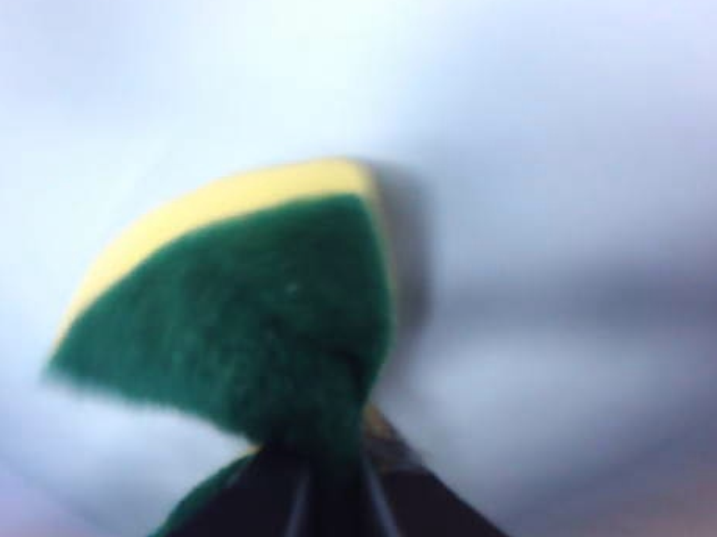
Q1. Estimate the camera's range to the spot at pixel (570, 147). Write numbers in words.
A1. One hundred eighty millimetres.

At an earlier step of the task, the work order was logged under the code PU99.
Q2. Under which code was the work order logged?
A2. PU99

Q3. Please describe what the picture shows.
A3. The picture shows a bent, green and yellow sponge-like object held at the bottom by a dark gripper against a blurry, pale background.

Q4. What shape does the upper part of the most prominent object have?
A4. It is fan-like, with a curved upper edge that narrows towards the bottom.

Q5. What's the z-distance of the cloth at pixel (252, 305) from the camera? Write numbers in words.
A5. One hundred fifty-four millimetres.

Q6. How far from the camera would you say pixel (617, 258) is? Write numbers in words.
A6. One hundred eighty-one millimetres.

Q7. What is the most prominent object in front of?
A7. The object is in front of a smooth, pale surface.

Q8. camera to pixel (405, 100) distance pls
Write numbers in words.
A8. One hundred eighty-two millimetres.

